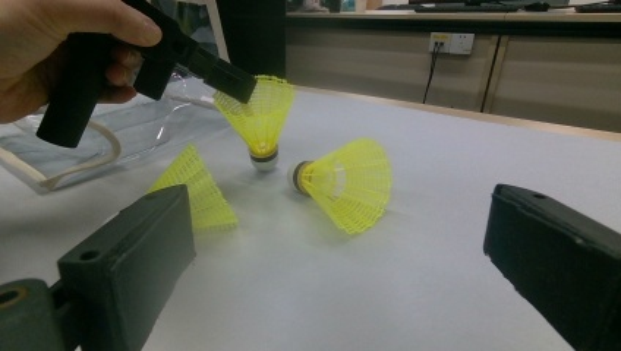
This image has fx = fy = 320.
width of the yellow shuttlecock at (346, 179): 6 centimeters
